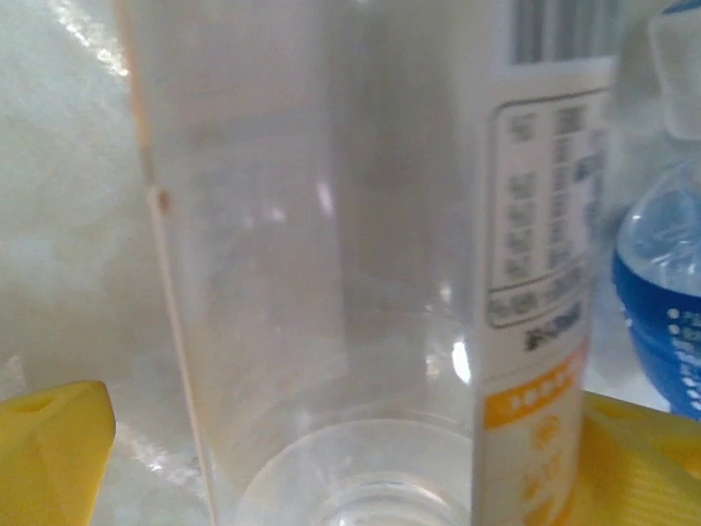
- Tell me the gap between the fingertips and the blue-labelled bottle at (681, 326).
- 64 mm
